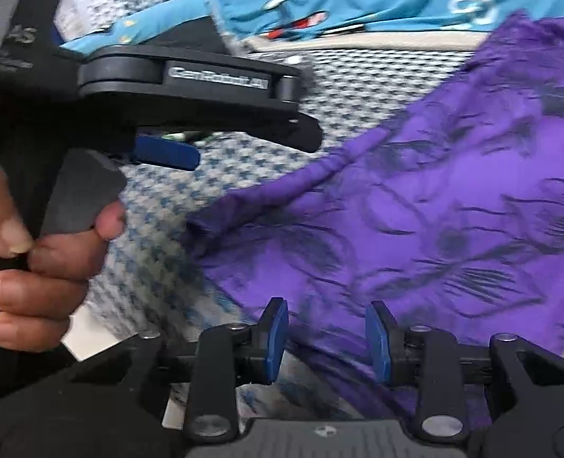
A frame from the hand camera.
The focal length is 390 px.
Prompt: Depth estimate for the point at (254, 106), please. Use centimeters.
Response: Approx. 13.6 cm

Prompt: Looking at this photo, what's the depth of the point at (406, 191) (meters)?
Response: Approx. 0.253 m

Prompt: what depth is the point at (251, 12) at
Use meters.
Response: Approx. 0.765 m

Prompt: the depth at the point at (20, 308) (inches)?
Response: Approx. 5.5 in

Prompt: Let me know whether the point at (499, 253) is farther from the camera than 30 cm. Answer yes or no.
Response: No

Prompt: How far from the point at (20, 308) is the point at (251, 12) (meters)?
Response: Approx. 0.799 m

